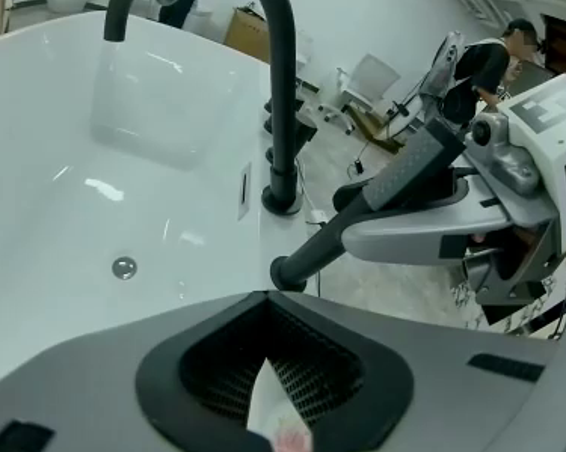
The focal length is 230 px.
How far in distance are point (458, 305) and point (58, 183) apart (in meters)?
2.417

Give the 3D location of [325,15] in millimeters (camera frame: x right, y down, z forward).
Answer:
(667, -2900, 2335)

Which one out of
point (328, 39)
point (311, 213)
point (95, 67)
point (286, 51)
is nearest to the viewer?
point (286, 51)

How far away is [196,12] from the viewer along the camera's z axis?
1.743 meters

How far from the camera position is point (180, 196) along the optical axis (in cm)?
77.8

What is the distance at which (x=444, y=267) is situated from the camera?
1792 mm

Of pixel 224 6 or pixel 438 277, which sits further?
pixel 224 6

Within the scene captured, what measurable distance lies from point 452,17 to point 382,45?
1.381m

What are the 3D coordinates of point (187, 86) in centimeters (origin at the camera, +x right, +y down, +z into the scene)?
(-37.7, -54.4, 74.0)

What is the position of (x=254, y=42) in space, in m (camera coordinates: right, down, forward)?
(-0.295, -2.028, 2.000)

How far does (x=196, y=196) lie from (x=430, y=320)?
153.7 centimetres

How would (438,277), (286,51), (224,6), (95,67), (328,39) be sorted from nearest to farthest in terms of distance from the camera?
(286,51) < (95,67) < (438,277) < (224,6) < (328,39)

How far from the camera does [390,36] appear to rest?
2.569 metres

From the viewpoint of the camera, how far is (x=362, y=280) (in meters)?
1.246

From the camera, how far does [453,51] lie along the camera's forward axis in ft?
3.491

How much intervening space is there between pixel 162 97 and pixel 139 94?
9.5 cm

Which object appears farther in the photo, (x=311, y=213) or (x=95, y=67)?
(x=311, y=213)

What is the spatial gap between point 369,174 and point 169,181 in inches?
76.19

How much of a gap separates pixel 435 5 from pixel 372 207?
4458mm

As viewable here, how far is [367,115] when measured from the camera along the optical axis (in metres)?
3.301

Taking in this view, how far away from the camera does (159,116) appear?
2.524 feet

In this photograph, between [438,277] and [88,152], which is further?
[438,277]

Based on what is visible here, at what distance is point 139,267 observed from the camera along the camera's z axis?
0.589 m
